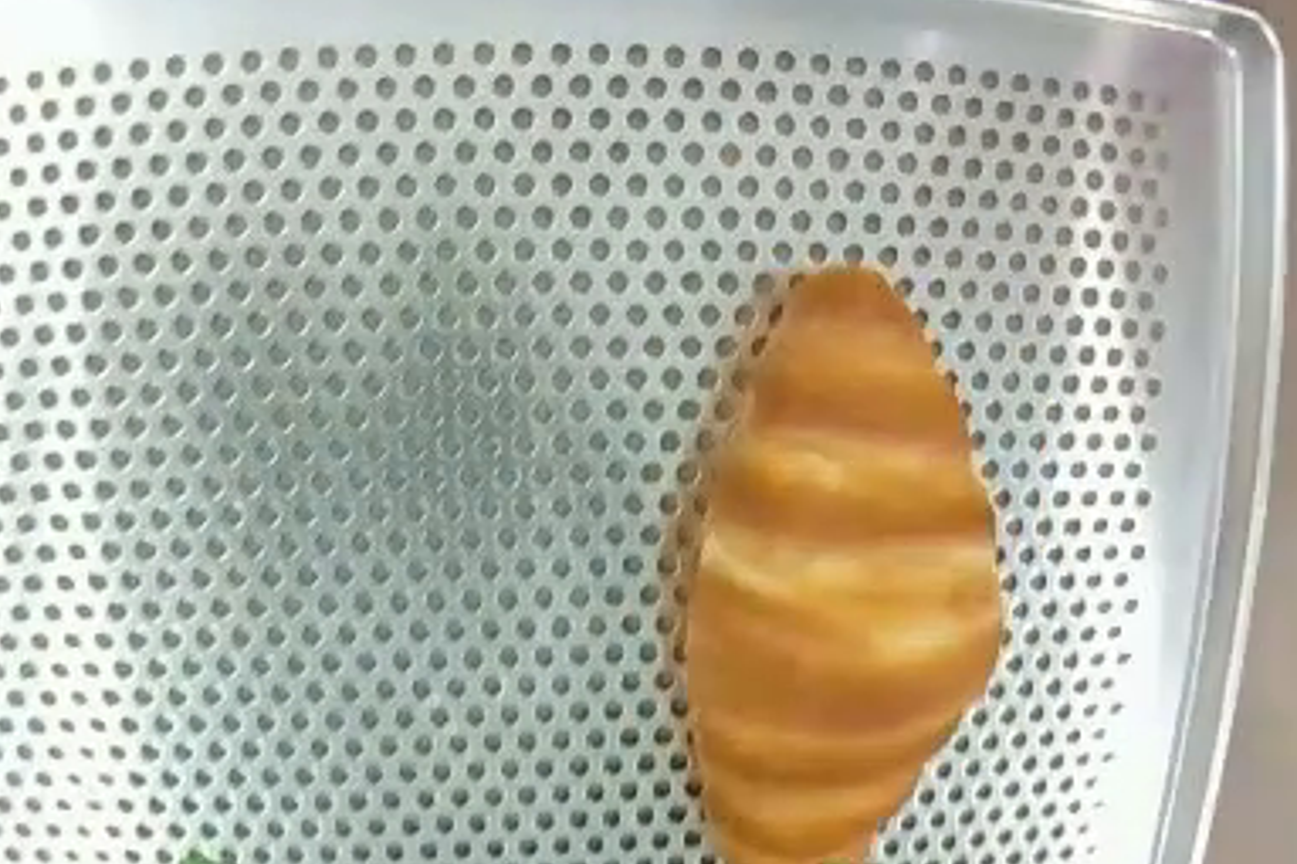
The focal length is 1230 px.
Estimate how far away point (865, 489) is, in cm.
23.4
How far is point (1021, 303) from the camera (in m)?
0.27
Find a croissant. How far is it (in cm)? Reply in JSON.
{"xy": [844, 581], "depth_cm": 23.3}
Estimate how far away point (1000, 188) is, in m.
0.26
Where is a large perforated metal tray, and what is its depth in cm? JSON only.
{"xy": [167, 360], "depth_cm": 25.8}
